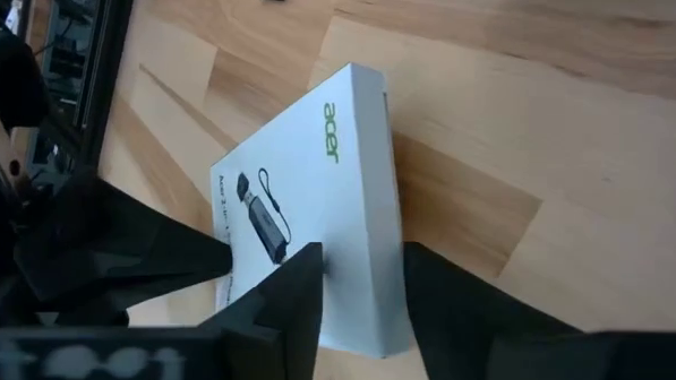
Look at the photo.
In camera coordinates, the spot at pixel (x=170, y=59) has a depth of 277 millimetres.
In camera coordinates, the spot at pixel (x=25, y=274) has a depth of 143 millimetres.
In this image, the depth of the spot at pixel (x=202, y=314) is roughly 218 millimetres.
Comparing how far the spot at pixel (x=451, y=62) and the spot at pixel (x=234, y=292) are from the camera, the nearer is the spot at pixel (x=451, y=62).
